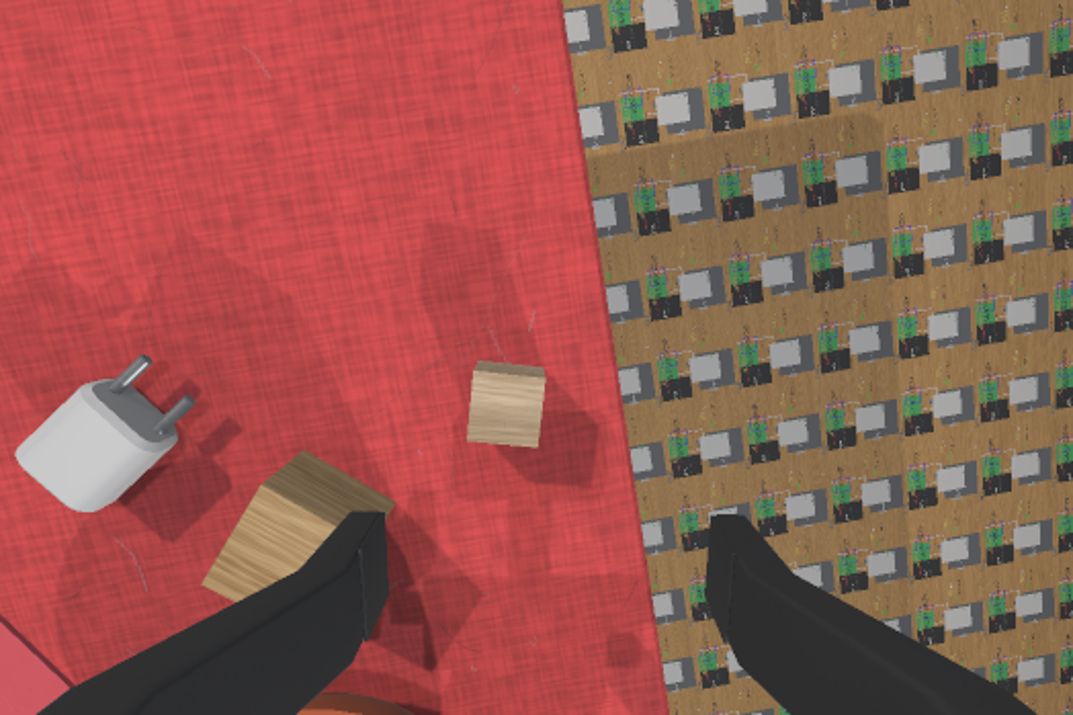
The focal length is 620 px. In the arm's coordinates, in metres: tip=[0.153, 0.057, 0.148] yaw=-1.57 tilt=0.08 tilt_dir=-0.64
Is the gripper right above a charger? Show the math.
Charger: at (101, 441)
Where the gripper would land: (538, 452)
Offset right in the picture ≈ -0.142 m
Offset up in the picture ≈ 0.011 m
Picture right, in the arm's axes = (cos(yaw), sin(yaw)) = (cos(-1.57), sin(-1.57)) = (0.001, -1.000)
Picture up, in the arm's axes = (-sin(yaw), cos(yaw)) = (1.000, 0.001)
Move = offset right · picture right + offset up · picture up = -0.142 · (0.001, -1.000) + 0.011 · (1.000, 0.001) = (0.011, 0.142) m
New position = tip + move = (0.153, 0.057) + (0.011, 0.142) = (0.164, 0.199) m
Length of the move = √(0.011² + 0.142²) = 0.142 m
Lined up (within 0.02 m)? 0.142 ≥ 0.02, so no
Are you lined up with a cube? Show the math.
Cube: at (506, 404)
Where the gripper would land: (538, 452)
Offset right in the picture ≈ -0.012 m
Offset up in the picture ≈ 0.024 m
Picture right, in the arm's axes = (cos(yaw), sin(yaw)) = (cos(-1.57), sin(-1.57)) = (0.001, -1.000)
Picture up, in the arm's axes = (-sin(yaw), cos(yaw)) = (1.000, 0.001)
Move = offset right · picture right + offset up · picture up = -0.012 · (0.001, -1.000) + 0.024 · (1.000, 0.001) = (0.024, 0.012) m
New position = tip + move = (0.153, 0.057) + (0.024, 0.012) = (0.177, 0.069) m
Length of the move = √(0.024² + 0.012²) = 0.027 m
Lined up (within 0.02 m)? 0.027 ≥ 0.02, so no
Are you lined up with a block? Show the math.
Block: at (287, 525)
Where the gripper would land: (538, 452)
Offset right in the picture ≈ -0.079 m
Offset up in the picture ≈ -0.012 m
Picture right, in the arm's axes = (cos(yaw), sin(yaw)) = (cos(-1.57), sin(-1.57)) = (0.001, -1.000)
Picture up, in the arm's axes = (-sin(yaw), cos(yaw)) = (1.000, 0.001)
Move = offset right · picture right + offset up · picture up = -0.079 · (0.001, -1.000) + (-0.012) · (1.000, 0.001) = (-0.012, 0.079) m
New position = tip + move = (0.153, 0.057) + (-0.012, 0.079) = (0.141, 0.136) m
Length of the move = √((-0.012)² + 0.079²) = 0.080 m
Lined up (within 0.02 m)? 0.080 ≥ 0.02, so no
